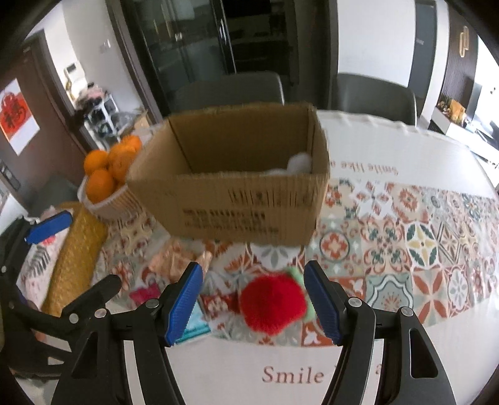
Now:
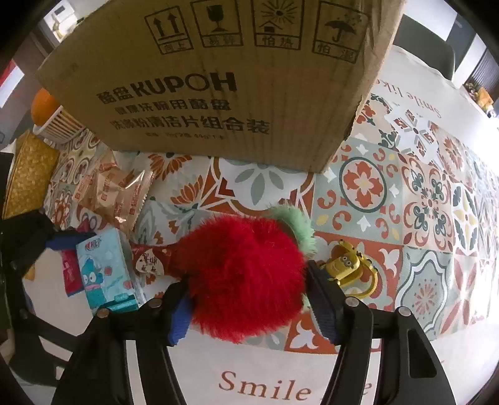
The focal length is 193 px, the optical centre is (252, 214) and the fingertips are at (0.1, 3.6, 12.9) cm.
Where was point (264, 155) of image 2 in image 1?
[276, 241]
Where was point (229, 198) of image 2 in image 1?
[259, 266]
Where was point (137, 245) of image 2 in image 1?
[205, 296]
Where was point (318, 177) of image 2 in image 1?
[307, 248]
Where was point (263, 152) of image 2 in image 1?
[276, 240]
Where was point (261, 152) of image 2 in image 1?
[274, 239]
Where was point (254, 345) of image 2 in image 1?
[282, 345]
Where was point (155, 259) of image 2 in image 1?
[222, 302]
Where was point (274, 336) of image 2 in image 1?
[293, 338]
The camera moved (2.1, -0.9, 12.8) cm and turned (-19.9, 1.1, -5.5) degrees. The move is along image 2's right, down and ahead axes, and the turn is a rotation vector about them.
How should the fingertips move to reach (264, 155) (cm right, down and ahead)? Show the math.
In image 1: (276, 241)
Lens distortion: too large to triangulate
Estimated depth ~ 14.0 cm
Right of the camera = (x - centre x) * depth / focal length = (264 - 252) * 14.0 / 193 = 0.9 cm
Down from the camera = (y - centre y) * depth / focal length = (155 - 214) * 14.0 / 193 = -4.3 cm
From the fingertips = (right, down, depth) - fingertips = (0.9, -4.3, 14.0) - (0.1, 3.6, 12.9) = (0.8, -7.9, 1.1) cm
Between the fingers? no
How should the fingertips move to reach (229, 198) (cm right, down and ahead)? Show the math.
In image 1: (259, 266)
Lens distortion: small
Without the rotation = (259, 266) rotated by (19.9, -1.1, 5.5) degrees = (253, 198)
Shift in x = 253 - 229 = 24 px
Pixels from centre = 253 - 252 = 1 px
Depth = (focal length * move right - pixels from centre * move ahead) / shift = (193 * 2.1 - 1 * 12.8) / 24 = (405.3 - 12.8) / 24 = 392.5 / 24 = 16.4 cm
Right of the camera = (x - centre x) * depth / focal length = (229 - 252) * 16.4 / 193 = -2.0 cm
Down from the camera = (y - centre y) * depth / focal length = (198 - 214) * 16.4 / 193 = -1.4 cm
From the fingertips = (right, down, depth) - fingertips = (-2.0, -1.4, 16.4) - (0.1, 3.6, 12.9) = (-2.1, -5.0, 3.5) cm
Between the fingers? no
